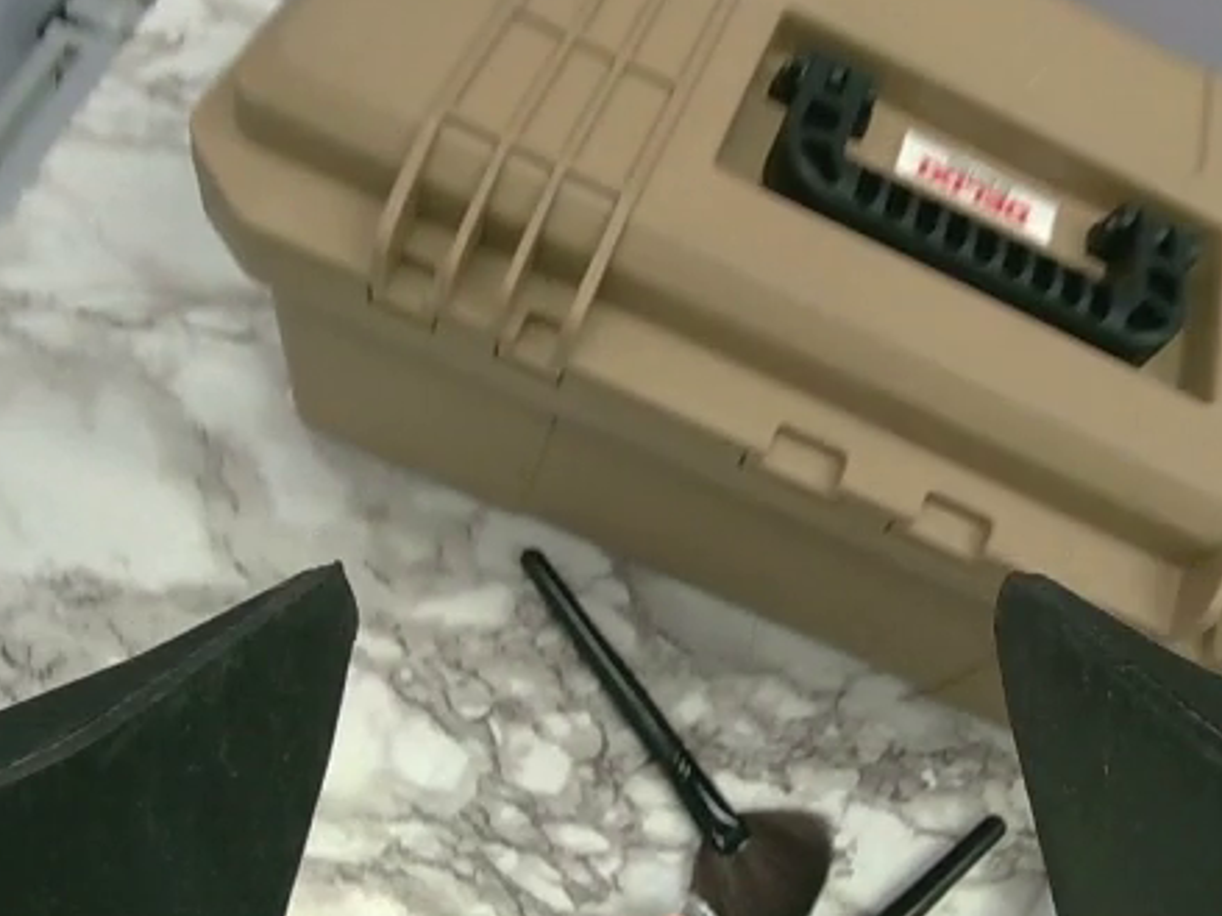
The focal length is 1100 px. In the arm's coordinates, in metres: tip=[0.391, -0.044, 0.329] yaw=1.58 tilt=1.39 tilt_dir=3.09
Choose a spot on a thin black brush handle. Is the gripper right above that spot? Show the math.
Thin black brush handle: pixel (722, 828)
Going straight down, the gripper lands at: (441, 893)
Gap right in the picture ≈ 0.106 m
Gap up in the picture ≈ 0.027 m
Picture right, in the arm's axes = (cos(yaw), sin(yaw)) = (cos(1.58), sin(1.58)) = (-0.009, 1.000)
Picture up, in the arm's axes = (-sin(yaw), cos(yaw)) = (-1.000, -0.009)
Move = gap right * picture right + gap up * picture up = 0.106 * (-0.009, 1.000) + 0.027 * (-1.000, -0.009) = (-0.028, 0.106) m
New position = tip + move = (0.391, -0.044) + (-0.028, 0.106) = (0.363, 0.062) m
Length of the move = sqrt((-0.028)^2 + 0.106^2) = 0.110 m
Lined up (within 0.02 m)? 0.110 >= 0.02, so no
